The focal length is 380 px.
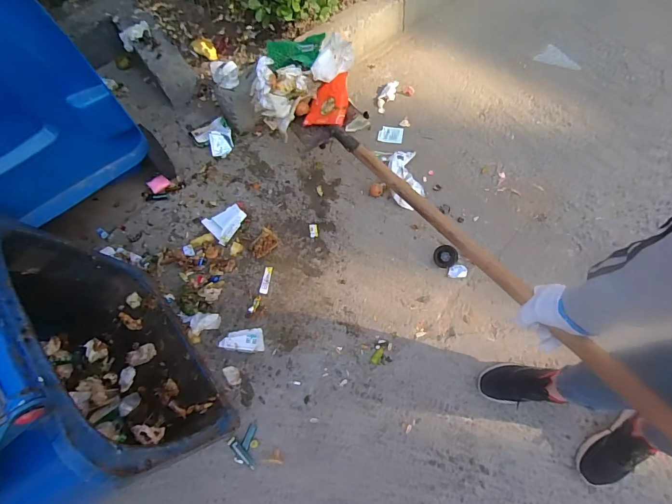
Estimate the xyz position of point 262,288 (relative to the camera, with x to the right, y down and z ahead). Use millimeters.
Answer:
(-234, 116, 1223)

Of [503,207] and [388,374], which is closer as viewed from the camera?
[388,374]

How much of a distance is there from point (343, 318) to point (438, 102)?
89.3 cm

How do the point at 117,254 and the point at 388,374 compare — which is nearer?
the point at 388,374

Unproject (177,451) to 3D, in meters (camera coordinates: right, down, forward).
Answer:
(-0.301, 0.378, 0.725)

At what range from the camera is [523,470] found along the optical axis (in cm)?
101.5

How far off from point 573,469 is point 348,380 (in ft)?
2.075

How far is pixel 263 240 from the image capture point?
49.53 inches

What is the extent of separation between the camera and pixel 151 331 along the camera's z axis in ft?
3.732

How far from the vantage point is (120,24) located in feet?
4.727

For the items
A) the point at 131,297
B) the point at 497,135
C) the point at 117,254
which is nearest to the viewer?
the point at 131,297

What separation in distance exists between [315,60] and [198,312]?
2.755 ft

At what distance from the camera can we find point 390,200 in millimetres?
1309

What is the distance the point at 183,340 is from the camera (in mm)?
1135

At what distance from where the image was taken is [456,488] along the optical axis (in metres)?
1.006

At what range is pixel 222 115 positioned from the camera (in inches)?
55.45

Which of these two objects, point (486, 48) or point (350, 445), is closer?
point (350, 445)

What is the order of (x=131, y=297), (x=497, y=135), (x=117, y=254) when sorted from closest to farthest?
(x=131, y=297)
(x=117, y=254)
(x=497, y=135)

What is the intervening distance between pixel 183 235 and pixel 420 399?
0.917m

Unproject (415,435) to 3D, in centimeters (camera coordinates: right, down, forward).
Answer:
(21.9, 50.7, 105.3)

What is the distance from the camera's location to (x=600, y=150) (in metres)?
1.351

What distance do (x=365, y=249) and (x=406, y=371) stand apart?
0.401 meters

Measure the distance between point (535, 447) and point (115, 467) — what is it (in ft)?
3.273
